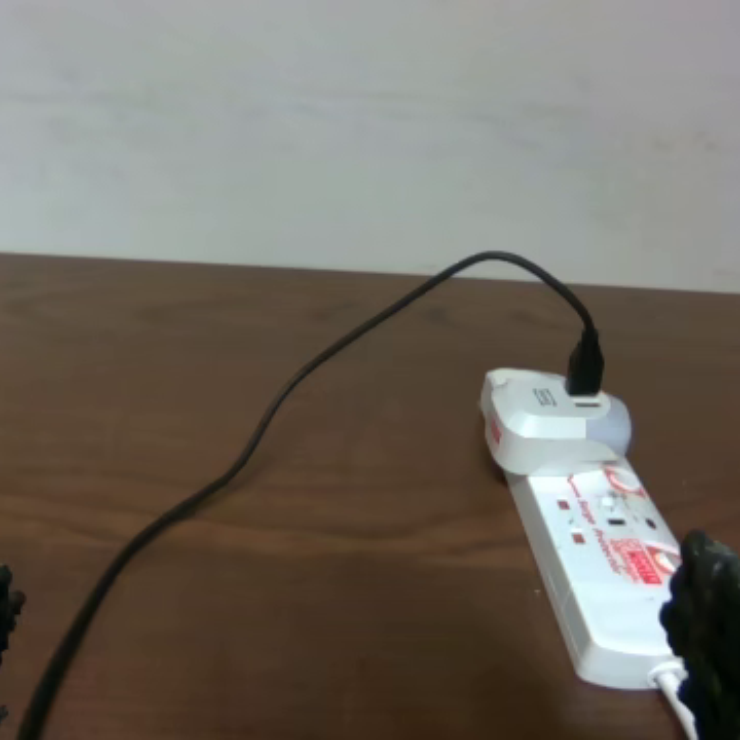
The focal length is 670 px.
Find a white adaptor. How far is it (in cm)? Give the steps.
Location: (603, 541)
Opposite edges: (536, 372), (655, 685)
Apparent size = √((655 - 536)² + (685 - 372)²) = 335 px
Real size ≈ 15.8 cm
Distance from the camera = focal length × real size / apparent size = 670 × 15.8 / 335 = 31.6 cm
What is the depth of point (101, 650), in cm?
27.4
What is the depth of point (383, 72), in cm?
53.4
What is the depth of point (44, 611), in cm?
28.9
